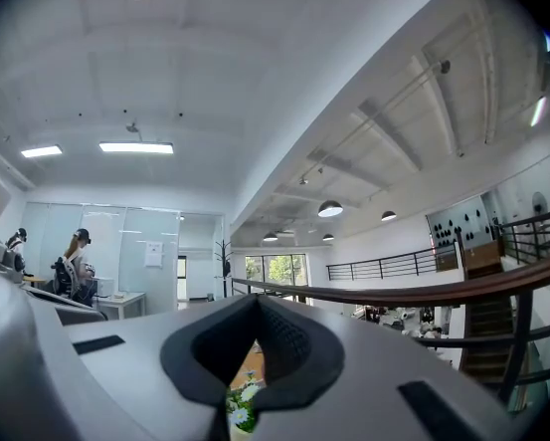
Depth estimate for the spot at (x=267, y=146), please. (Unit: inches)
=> 72.1 inches
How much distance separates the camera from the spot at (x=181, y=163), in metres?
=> 2.936 metres
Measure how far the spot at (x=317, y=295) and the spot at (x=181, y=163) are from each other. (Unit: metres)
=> 3.611 metres
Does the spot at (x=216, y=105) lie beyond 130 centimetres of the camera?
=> Yes
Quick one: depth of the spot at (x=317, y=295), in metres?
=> 1.003 metres
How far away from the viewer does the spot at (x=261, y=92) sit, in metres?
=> 2.039 metres
